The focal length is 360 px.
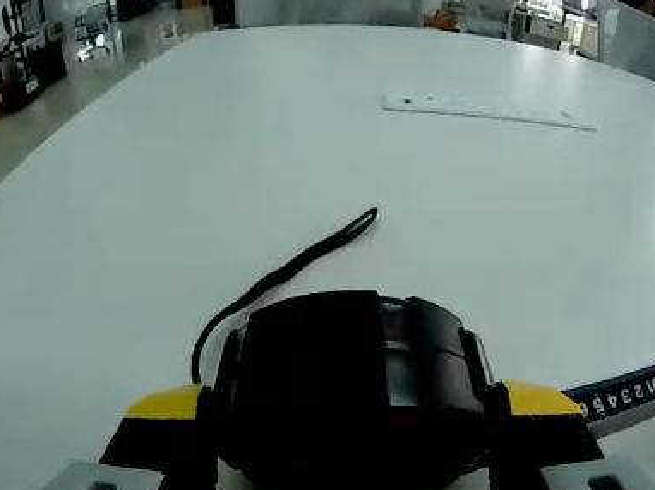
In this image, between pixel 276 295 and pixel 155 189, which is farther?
pixel 155 189

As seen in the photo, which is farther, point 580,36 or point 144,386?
point 580,36

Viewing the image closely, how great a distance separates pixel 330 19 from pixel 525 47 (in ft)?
2.007

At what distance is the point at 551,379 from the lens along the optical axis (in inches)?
5.76

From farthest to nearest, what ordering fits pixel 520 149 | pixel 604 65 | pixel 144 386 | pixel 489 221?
pixel 604 65 → pixel 520 149 → pixel 489 221 → pixel 144 386

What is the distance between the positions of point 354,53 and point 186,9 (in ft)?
18.223

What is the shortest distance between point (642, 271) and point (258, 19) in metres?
5.452

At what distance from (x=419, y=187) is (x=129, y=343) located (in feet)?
0.728

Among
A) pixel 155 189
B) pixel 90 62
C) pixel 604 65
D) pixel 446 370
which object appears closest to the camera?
pixel 446 370

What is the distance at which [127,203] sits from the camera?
0.257 metres

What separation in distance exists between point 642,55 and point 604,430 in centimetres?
152.9

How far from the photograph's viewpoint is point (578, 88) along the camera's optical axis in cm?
50.8

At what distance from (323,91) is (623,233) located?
0.362 meters

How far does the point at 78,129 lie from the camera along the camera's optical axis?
1.223ft

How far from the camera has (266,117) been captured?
36.2cm

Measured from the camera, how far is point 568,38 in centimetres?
288.9

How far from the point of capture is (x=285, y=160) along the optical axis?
0.296 meters

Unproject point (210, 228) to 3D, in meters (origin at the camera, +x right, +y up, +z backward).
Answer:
(-0.079, 0.010, -0.234)

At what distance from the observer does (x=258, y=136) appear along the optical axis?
1.082 ft

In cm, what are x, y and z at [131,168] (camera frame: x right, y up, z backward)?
(-18.2, 6.4, -29.5)

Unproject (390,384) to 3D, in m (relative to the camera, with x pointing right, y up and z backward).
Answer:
(0.012, -0.030, -0.072)

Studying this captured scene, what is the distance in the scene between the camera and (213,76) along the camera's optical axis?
1.574 ft

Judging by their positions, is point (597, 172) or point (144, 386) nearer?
point (144, 386)
